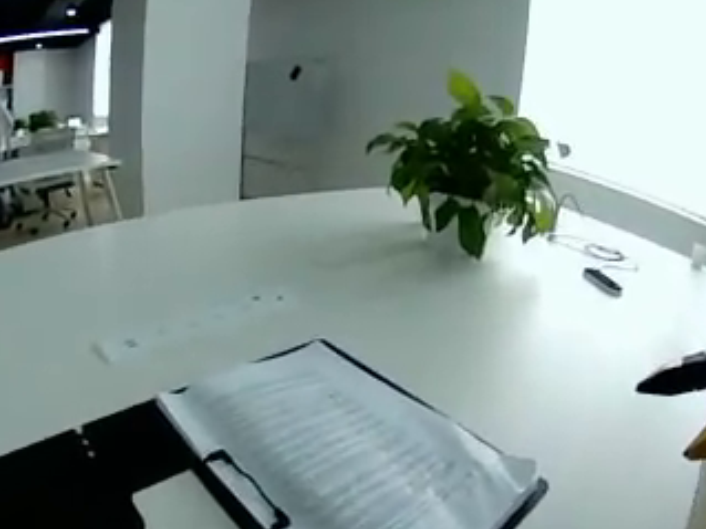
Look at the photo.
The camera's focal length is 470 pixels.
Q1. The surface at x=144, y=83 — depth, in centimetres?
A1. The depth is 245.4 cm.

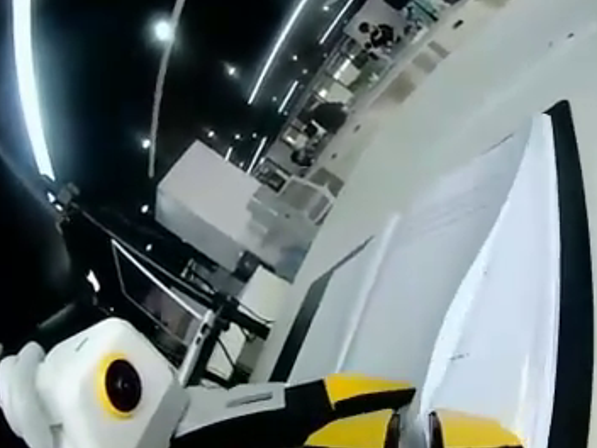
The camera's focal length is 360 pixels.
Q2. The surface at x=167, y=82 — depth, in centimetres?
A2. The depth is 380.1 cm.

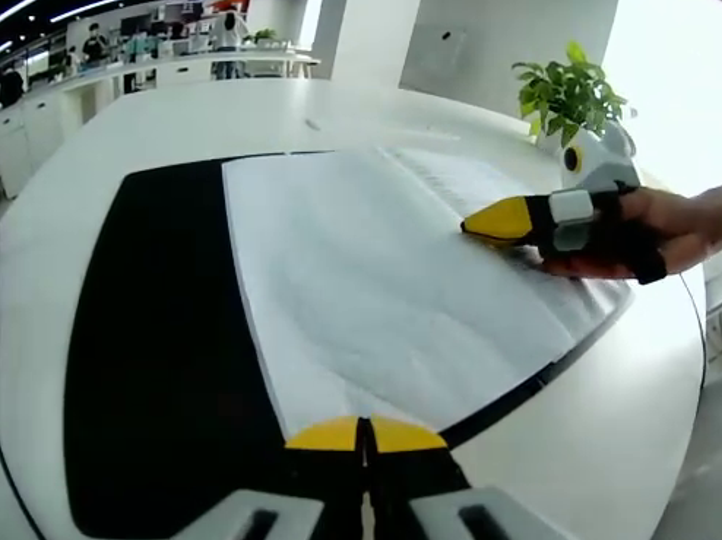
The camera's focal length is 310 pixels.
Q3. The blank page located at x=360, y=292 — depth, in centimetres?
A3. The depth is 18.0 cm.

